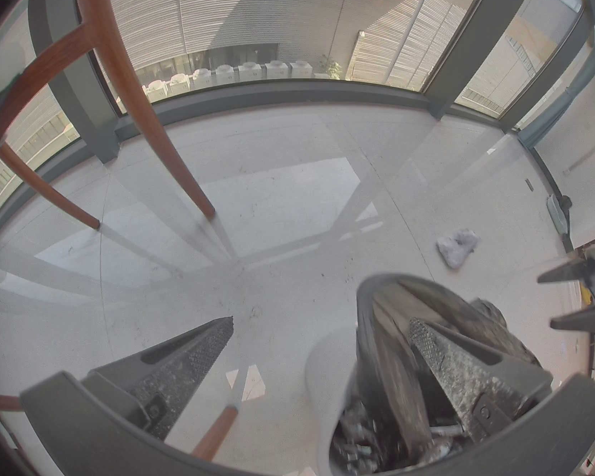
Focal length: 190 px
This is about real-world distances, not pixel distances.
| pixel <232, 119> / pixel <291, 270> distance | 51.2 cm |
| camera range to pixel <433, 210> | 49.3 cm |
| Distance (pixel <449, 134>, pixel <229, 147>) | 102.8 cm |
